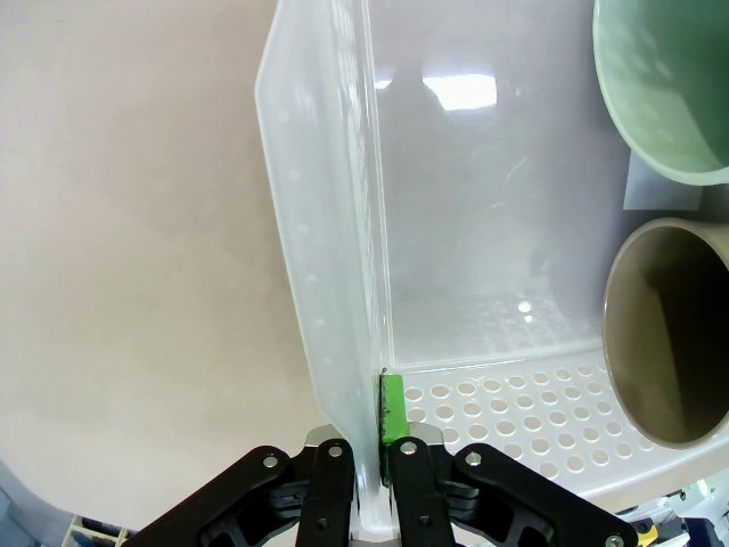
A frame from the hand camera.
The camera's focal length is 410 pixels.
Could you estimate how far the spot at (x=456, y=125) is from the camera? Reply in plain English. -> By my estimate, the spot at (x=456, y=125) is 14.6 cm from the camera.
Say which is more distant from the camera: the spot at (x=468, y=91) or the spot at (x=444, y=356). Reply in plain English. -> Between the spot at (x=468, y=91) and the spot at (x=444, y=356), the greater distance from the camera belongs to the spot at (x=444, y=356).
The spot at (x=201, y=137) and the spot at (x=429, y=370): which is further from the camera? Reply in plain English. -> Of the spot at (x=201, y=137) and the spot at (x=429, y=370), the more remote from the camera is the spot at (x=429, y=370).
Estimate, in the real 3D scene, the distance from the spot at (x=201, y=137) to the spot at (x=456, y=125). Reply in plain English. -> The actual distance between the spot at (x=201, y=137) and the spot at (x=456, y=125) is close to 9.6 cm.
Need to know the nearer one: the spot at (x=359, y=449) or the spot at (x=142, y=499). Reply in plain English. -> Measured from the camera, the closer of the spot at (x=359, y=449) and the spot at (x=142, y=499) is the spot at (x=359, y=449).
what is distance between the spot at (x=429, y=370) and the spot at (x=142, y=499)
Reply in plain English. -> distance from the spot at (x=429, y=370) to the spot at (x=142, y=499) is roughly 26.5 cm
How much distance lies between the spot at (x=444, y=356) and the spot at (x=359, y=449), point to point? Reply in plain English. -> Going straight from the spot at (x=444, y=356) to the spot at (x=359, y=449) covers 10.4 cm.
